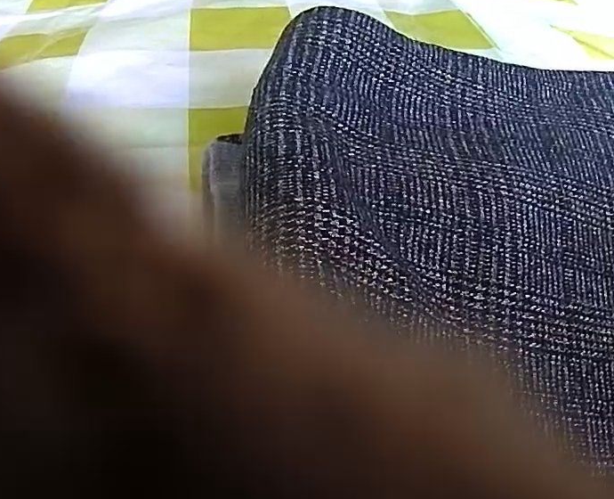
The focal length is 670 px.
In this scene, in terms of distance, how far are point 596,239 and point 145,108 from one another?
184 millimetres

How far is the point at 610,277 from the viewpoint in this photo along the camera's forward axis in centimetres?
17.3

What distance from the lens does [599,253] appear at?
177mm

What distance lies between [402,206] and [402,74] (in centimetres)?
5.9

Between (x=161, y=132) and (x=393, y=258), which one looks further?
(x=161, y=132)

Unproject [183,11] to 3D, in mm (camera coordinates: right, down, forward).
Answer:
(-71, -133, 353)

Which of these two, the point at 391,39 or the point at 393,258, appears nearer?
the point at 393,258

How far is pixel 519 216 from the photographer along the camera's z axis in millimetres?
174

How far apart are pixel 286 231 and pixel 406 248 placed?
3.1cm

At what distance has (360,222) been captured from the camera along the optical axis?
15.1 centimetres

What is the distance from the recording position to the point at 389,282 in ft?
0.471

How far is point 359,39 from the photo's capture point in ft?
0.655

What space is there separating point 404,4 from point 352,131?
243 mm

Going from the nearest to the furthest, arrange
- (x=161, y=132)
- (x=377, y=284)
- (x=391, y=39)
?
(x=377, y=284), (x=391, y=39), (x=161, y=132)

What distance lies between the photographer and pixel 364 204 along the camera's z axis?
0.156 metres

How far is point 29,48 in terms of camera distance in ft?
1.053

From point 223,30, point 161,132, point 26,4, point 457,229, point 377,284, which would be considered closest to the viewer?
point 377,284

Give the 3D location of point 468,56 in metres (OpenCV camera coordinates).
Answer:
(0.054, -0.068, 0.220)

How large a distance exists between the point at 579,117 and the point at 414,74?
0.061 metres

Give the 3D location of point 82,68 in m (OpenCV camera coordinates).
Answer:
(-0.106, -0.086, 0.295)

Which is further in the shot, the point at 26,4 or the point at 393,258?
the point at 26,4

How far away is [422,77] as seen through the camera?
0.204m

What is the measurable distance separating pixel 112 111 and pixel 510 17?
0.249 metres
